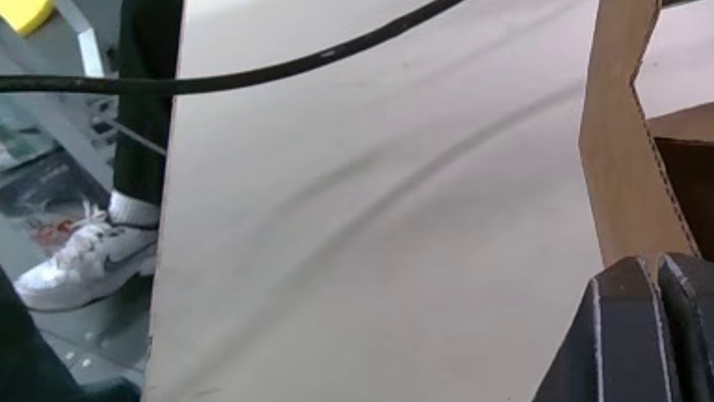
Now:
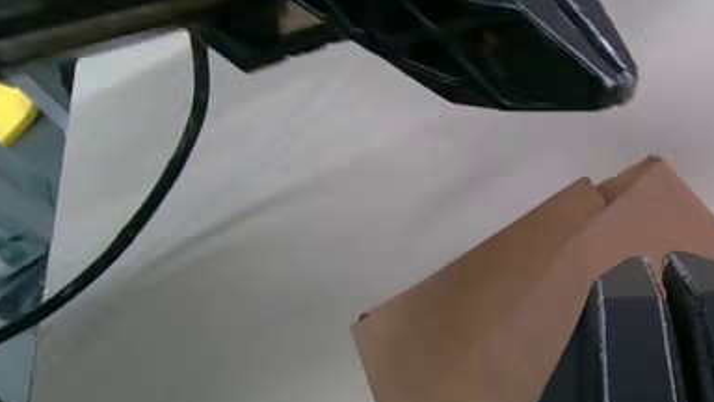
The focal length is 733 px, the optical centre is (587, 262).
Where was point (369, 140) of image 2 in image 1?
[488, 50]
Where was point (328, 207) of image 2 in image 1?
[449, 102]
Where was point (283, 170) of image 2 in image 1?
[405, 66]
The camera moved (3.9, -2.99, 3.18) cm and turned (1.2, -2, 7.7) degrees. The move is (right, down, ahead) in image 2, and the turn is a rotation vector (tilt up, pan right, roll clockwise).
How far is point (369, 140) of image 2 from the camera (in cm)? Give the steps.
Match in image 1: (488, 50)
Lens distortion: small
With the camera's turn undone = (488, 50) rotated by (-1.2, 2, -7.7) degrees = (488, 81)
Shift in x = 488 − 369 = 119 px
Pixels from centre = 488 − 587 = -99 px
Depth = (focal length × move right − pixels from centre × move ahead) ÷ shift = (733 × 3.9 − (-99) × 3.18) ÷ 119 = (2858.7 − (-314.82)) ÷ 119 = 3173.52 ÷ 119 = 26.7 cm
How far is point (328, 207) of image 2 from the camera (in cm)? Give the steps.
Match in image 1: (449, 102)
Lens distortion: small
With the camera's turn undone = (449, 102) rotated by (-1.2, 2, -7.7) degrees = (457, 137)
Shift in x = 457 − 328 = 129 px
Pixels from centre = 457 − 587 = -130 px
Depth = (focal length × move right − pixels from centre × move ahead) ÷ shift = (733 × 3.9 − (-130) × 3.18) ÷ 129 = (2858.7 − (-413.4)) ÷ 129 = 3272.1 ÷ 129 = 25.4 cm
